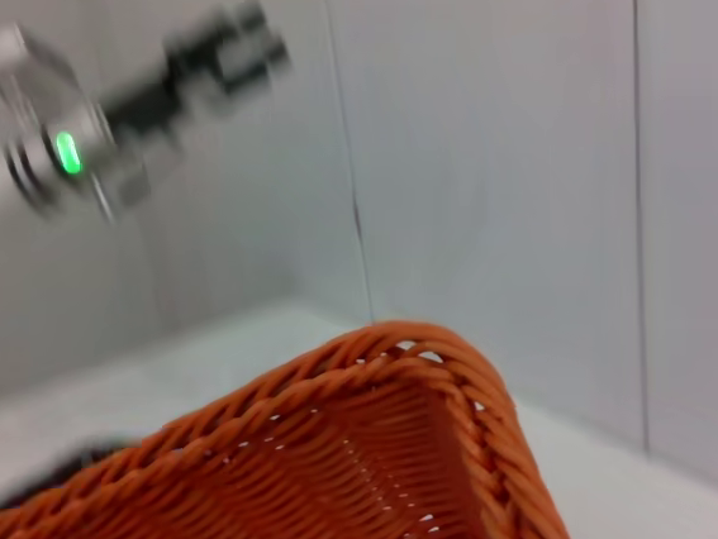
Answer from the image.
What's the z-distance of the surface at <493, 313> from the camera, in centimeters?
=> around 69.9 centimeters
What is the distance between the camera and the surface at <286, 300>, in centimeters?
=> around 102.7 centimeters
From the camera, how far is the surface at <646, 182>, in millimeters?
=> around 528 millimeters
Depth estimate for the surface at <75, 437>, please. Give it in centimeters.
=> around 81.7 centimeters
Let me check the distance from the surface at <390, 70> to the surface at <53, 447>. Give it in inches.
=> around 20.3 inches
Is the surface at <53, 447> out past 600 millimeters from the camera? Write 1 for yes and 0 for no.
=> 1
